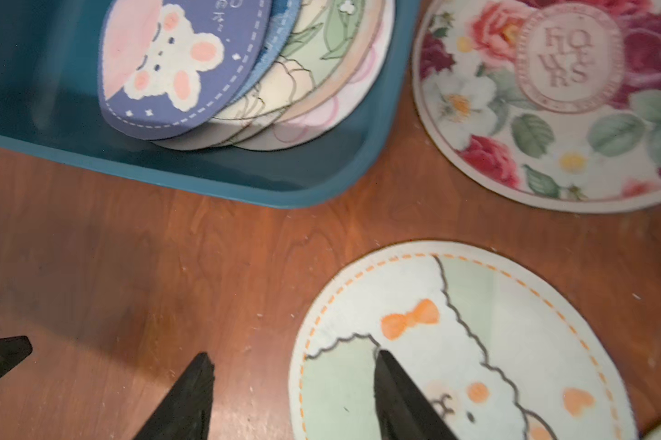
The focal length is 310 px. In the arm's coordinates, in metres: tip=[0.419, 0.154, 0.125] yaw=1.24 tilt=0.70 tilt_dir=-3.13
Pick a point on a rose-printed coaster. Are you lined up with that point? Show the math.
Rose-printed coaster: at (584, 64)
Spot straight below the gripper: (346, 313)
Offset right in the picture ≈ 0.145 m
Offset up in the picture ≈ 0.140 m
Picture right, in the arm's axes = (cos(yaw), sin(yaw)) = (cos(1.24), sin(1.24)) = (0.325, 0.946)
Picture up, in the arm's axes = (-sin(yaw), cos(yaw)) = (-0.946, 0.325)
Move = offset right × picture right + offset up × picture up = 0.145 × (0.325, 0.946) + 0.140 × (-0.946, 0.325) = (-0.085, 0.183) m
Target = tip + move = (0.419, 0.154) + (-0.085, 0.183) = (0.334, 0.337) m
Distance to move = √((-0.085)² + 0.183²) = 0.202 m
Lined up (within 0.02 m)? 0.202 ≥ 0.02, so no
